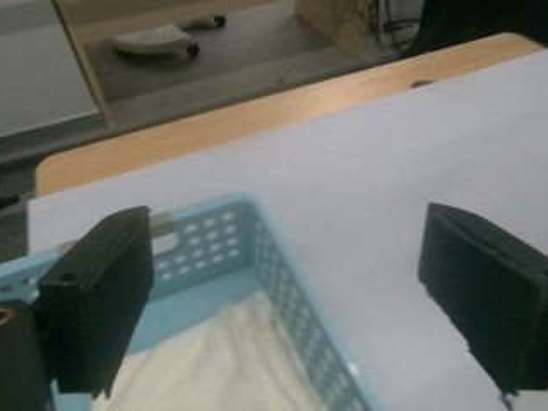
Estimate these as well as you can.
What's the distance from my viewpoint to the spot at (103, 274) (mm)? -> 67 millimeters
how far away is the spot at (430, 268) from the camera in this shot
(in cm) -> 9.5 centimeters
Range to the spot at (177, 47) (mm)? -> 1685 millimeters
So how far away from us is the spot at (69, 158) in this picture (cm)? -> 45.5 centimeters
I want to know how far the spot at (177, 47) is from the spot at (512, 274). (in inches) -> 72.6 inches
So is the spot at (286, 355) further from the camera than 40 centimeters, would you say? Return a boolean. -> false
